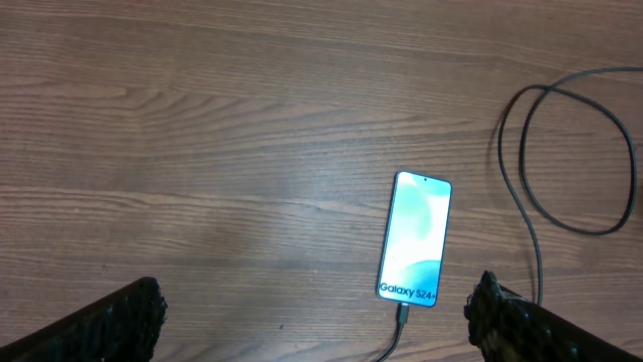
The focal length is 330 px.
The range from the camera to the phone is 40.9 centimeters.
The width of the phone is 7.5 centimeters.
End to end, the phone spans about 15.7 centimeters.
